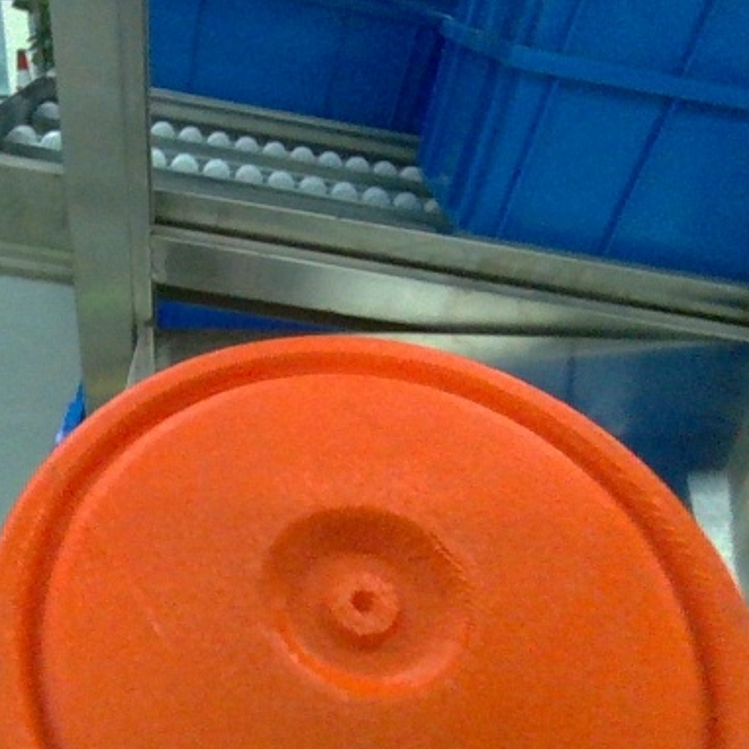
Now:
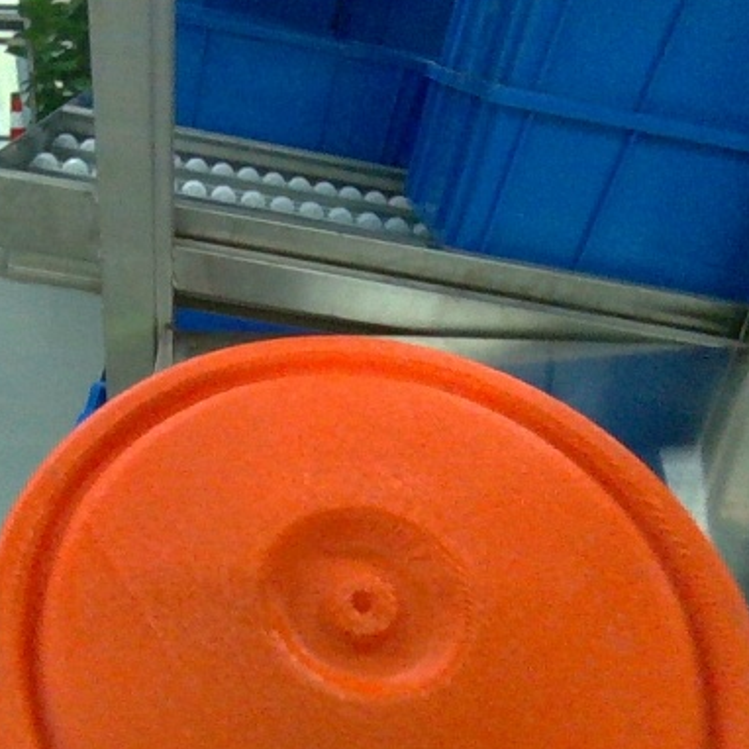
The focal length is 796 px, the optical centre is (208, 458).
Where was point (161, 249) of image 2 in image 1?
[138, 240]
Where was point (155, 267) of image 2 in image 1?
[132, 259]
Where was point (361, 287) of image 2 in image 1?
[363, 278]
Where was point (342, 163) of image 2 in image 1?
[349, 130]
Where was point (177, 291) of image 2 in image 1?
[158, 284]
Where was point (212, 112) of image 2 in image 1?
[209, 75]
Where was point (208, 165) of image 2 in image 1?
[203, 135]
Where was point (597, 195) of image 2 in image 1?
[628, 171]
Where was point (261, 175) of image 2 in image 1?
[261, 145]
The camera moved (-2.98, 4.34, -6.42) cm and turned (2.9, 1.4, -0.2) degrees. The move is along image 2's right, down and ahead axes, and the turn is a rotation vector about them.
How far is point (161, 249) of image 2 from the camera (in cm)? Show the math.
In image 1: (138, 240)
Lens distortion: small
Corrected for the turn = (138, 240) rotated by (-2.9, -1.4, 0.2) degrees = (120, 282)
Shift in x = 120 - 161 = -41 px
Pixels from centre = 120 - 208 = -88 px
Depth = (focal length * move right - pixels from centre * move ahead) / shift = (796 * (-2.98) - (-88) * (-6.42)) / (-41) = (-2372.08 - 564.96) / (-41) = -2937.04 / (-41) = 71.6 cm
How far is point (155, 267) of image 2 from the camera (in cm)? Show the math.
In image 1: (132, 259)
Lens distortion: small
Corrected for the turn = (132, 259) rotated by (-2.9, -1.4, 0.2) degrees = (114, 301)
Shift in x = 114 - 155 = -41 px
Pixels from centre = 114 - 208 = -94 px
Depth = (focal length * move right - pixels from centre * move ahead) / shift = (796 * (-2.98) - (-94) * (-6.42)) / (-41) = (-2372.08 - 603.48) / (-41) = -2975.56 / (-41) = 72.6 cm
